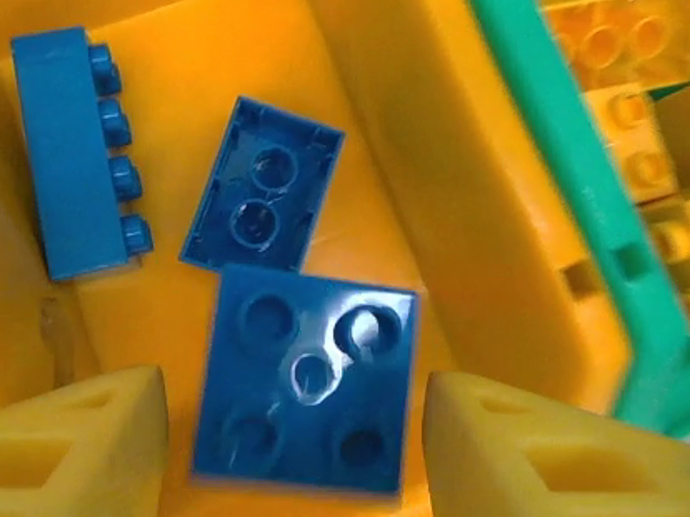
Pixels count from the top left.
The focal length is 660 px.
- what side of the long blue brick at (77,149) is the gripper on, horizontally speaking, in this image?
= right
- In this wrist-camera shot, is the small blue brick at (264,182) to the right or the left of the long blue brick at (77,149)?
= right
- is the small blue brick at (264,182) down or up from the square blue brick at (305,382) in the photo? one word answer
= up
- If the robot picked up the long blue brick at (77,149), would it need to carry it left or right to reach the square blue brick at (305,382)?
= right
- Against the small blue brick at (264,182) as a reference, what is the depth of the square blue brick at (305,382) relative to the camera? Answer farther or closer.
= closer
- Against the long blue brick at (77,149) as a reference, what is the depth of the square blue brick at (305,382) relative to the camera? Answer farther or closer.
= closer
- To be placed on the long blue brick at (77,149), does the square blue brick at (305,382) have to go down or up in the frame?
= up
